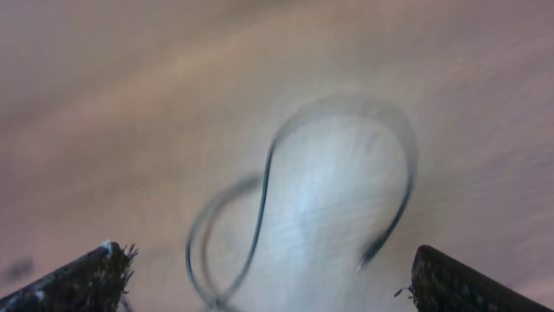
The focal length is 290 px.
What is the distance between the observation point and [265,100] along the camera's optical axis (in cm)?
35.7

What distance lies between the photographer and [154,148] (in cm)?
39.0

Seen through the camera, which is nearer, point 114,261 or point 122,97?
point 114,261

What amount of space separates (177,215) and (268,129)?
159 mm

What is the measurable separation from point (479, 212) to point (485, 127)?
0.09m

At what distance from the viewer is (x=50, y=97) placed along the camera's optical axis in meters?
0.44

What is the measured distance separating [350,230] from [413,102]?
0.15 metres

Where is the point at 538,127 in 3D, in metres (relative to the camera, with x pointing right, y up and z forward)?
(0.254, 0.028, 0.279)

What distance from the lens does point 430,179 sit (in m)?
0.30

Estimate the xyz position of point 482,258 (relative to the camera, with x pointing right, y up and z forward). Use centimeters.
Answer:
(19.7, -9.8, 27.5)

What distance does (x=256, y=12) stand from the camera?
0.38 metres

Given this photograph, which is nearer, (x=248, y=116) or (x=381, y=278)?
(x=381, y=278)

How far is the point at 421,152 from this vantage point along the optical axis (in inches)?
11.91

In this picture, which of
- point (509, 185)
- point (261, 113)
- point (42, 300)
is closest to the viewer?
point (42, 300)

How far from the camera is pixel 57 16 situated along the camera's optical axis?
0.42 m

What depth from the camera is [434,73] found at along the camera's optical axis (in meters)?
0.31

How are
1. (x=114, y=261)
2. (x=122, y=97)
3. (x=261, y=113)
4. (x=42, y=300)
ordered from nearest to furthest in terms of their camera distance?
(x=42, y=300) → (x=114, y=261) → (x=261, y=113) → (x=122, y=97)

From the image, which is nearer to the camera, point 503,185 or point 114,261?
point 114,261

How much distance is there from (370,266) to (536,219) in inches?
6.21

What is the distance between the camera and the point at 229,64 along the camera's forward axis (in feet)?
1.24

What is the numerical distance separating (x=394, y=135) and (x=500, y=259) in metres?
0.15

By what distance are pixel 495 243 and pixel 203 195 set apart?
1.030 feet

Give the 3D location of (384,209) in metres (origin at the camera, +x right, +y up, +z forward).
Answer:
(0.113, -0.056, 0.304)
